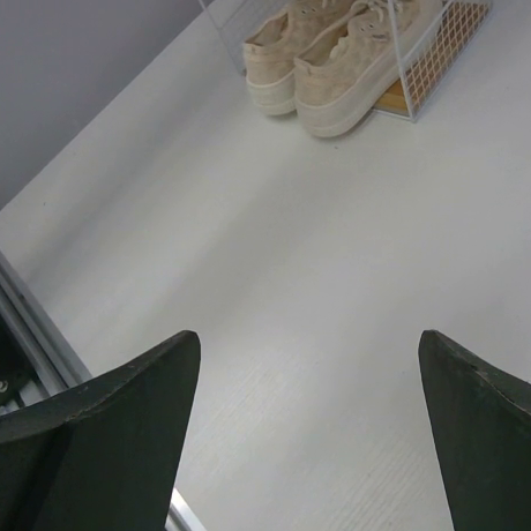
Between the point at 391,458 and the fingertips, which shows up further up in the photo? the fingertips
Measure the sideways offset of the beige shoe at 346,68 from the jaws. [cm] right: 3.6 centimetres
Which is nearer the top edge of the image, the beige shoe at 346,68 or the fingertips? the beige shoe at 346,68
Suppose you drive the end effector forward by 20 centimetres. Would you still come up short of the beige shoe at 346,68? yes
